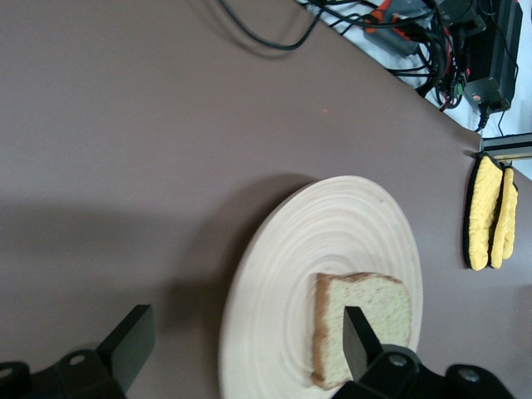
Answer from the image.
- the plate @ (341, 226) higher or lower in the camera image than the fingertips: Higher.
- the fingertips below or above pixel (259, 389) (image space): Above.
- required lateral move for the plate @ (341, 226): Right.
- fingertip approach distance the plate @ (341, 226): 19.6 centimetres.
